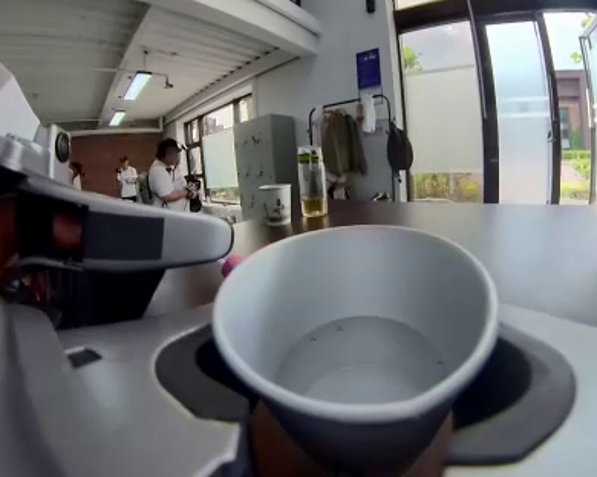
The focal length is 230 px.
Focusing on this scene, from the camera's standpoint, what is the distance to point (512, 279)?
18.1 cm

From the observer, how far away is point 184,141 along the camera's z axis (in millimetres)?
5686

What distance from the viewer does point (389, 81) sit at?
1.908 meters

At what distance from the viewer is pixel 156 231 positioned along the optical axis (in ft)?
0.348

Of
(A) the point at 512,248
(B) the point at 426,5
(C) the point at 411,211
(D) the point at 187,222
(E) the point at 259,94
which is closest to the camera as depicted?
(D) the point at 187,222

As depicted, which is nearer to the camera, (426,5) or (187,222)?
(187,222)

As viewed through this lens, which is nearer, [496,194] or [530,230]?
[530,230]

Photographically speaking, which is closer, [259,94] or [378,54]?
[378,54]

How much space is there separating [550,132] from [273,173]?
126.75 inches

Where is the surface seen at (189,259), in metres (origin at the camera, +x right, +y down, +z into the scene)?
(-0.054, 0.011, 0.117)

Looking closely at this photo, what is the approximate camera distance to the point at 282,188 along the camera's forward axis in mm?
504

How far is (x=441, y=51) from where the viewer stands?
1.619 m

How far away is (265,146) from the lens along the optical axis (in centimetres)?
286.7

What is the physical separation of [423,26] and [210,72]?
3.487 meters

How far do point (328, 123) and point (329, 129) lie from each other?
7.7cm

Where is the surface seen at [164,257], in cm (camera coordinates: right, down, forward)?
(-6.3, 1.1, 10.8)

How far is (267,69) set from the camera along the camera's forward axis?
2935 mm

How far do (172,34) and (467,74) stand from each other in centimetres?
350.4

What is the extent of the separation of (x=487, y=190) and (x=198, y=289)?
2.622 metres

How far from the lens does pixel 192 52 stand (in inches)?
102.75

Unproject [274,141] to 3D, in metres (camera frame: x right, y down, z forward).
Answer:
(-0.339, -1.212, 2.794)

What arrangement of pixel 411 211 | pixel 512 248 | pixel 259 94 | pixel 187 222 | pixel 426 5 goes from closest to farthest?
pixel 187 222, pixel 512 248, pixel 411 211, pixel 426 5, pixel 259 94

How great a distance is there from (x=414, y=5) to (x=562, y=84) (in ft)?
6.285
